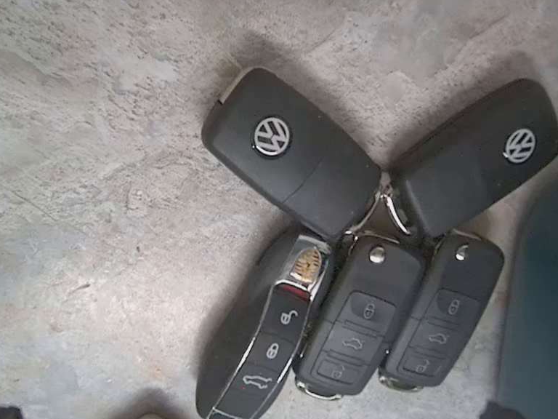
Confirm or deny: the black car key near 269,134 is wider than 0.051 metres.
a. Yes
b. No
b.
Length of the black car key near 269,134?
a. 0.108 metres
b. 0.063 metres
b.
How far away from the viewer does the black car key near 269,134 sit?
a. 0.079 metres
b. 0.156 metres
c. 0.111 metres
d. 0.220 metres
b.
